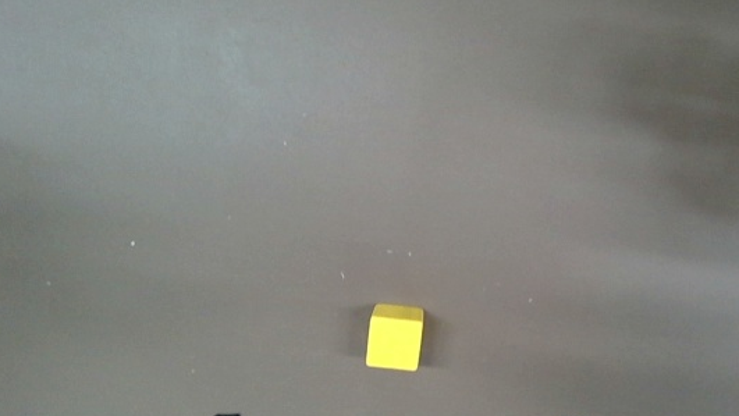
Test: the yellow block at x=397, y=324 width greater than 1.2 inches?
yep

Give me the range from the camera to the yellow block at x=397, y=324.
around 19.7 inches

